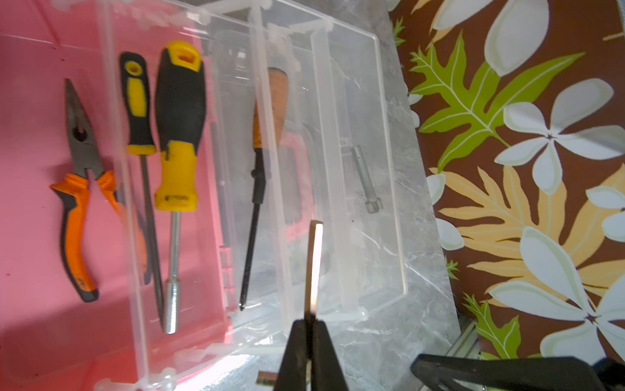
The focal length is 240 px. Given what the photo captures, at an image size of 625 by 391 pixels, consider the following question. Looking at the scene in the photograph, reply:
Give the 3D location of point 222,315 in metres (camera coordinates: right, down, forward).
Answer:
(-0.071, 0.089, 0.187)

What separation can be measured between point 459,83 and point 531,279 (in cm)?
35.6

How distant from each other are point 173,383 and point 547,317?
1.924 ft

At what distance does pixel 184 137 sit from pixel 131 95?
39mm

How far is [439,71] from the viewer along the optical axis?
47.5 cm

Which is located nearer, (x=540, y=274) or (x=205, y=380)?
(x=205, y=380)

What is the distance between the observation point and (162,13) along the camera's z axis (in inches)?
6.56

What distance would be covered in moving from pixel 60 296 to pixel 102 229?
0.180 feet

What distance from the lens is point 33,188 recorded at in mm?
182

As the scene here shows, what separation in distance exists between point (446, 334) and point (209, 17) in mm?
601

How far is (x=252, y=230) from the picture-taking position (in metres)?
0.197

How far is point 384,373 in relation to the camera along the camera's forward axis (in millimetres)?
381

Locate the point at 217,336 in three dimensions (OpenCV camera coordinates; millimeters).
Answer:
(-74, 102, 181)

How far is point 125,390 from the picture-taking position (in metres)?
0.151

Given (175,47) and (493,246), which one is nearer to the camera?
(175,47)

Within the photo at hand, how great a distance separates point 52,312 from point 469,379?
292 millimetres

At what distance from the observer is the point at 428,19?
470mm

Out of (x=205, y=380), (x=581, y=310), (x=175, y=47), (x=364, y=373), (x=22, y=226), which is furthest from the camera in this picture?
(x=581, y=310)

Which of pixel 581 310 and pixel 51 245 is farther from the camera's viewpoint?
pixel 581 310

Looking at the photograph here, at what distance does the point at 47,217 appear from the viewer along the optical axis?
185 mm

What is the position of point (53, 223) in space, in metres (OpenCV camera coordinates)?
(-0.208, 0.021, 0.187)

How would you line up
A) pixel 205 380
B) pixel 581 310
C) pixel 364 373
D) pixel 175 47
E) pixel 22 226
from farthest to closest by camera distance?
1. pixel 581 310
2. pixel 364 373
3. pixel 205 380
4. pixel 22 226
5. pixel 175 47

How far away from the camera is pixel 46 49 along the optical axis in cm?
19.3
